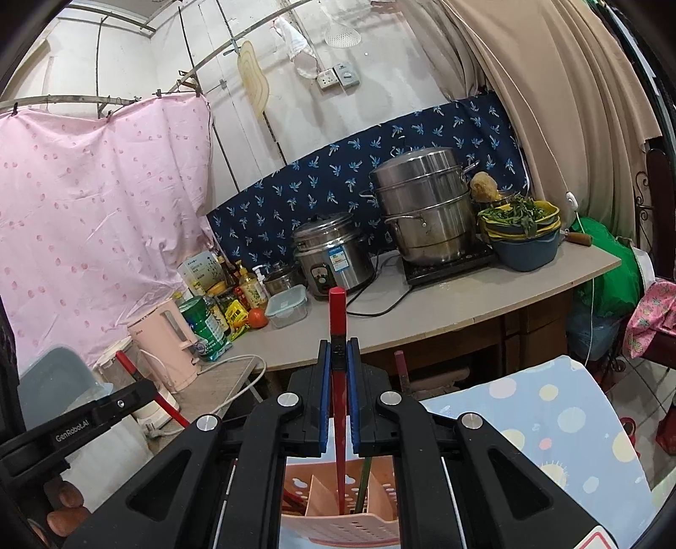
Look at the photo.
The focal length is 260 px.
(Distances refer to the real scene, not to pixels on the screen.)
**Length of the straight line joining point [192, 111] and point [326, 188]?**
~82.0 centimeters

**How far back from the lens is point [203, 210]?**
~115.0 centimeters

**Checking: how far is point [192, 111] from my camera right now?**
~93.1 centimeters

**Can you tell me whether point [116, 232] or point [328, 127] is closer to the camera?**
point [116, 232]

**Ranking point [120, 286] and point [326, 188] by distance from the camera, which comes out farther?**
point [326, 188]

